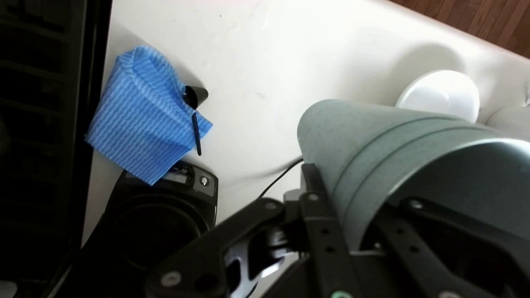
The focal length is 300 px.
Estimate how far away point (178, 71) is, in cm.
43.7
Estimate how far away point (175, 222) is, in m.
0.477
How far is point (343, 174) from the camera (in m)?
0.129
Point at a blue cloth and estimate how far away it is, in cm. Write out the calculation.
Location: (140, 130)
Opposite edges: (115, 162), (175, 72)
Span in pixels = sqrt((175 - 115)**2 + (162 - 72)**2) = 108 px
True span ~ 16.2 cm
Depth = focal length * true span / span in pixels = 300 * 16.2 / 108 = 45.0 cm
